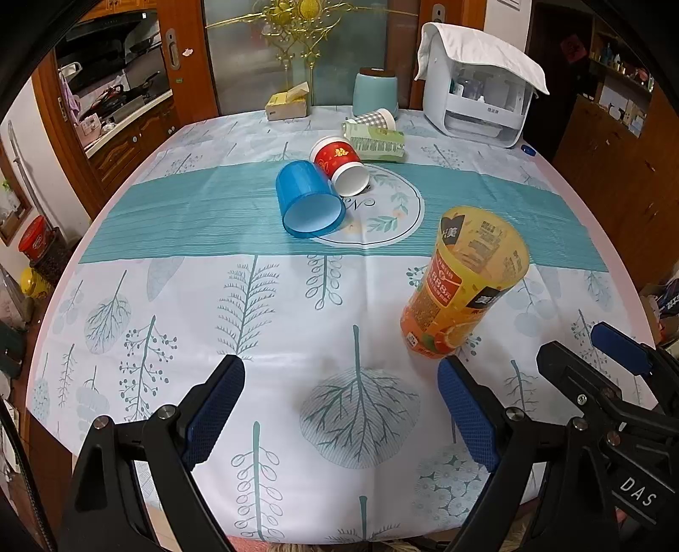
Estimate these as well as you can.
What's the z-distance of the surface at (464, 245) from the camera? 0.179 m.
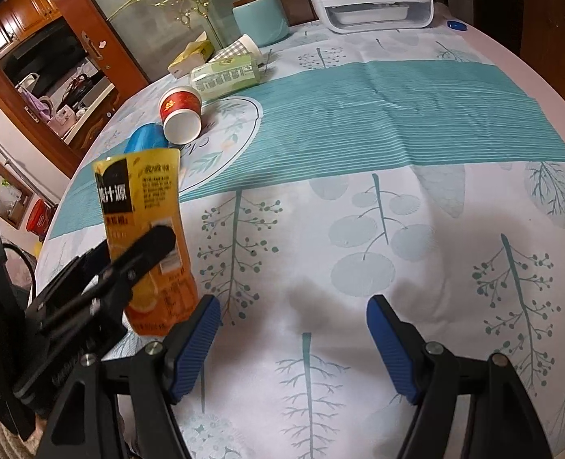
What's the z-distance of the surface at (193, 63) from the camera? 0.518 m.
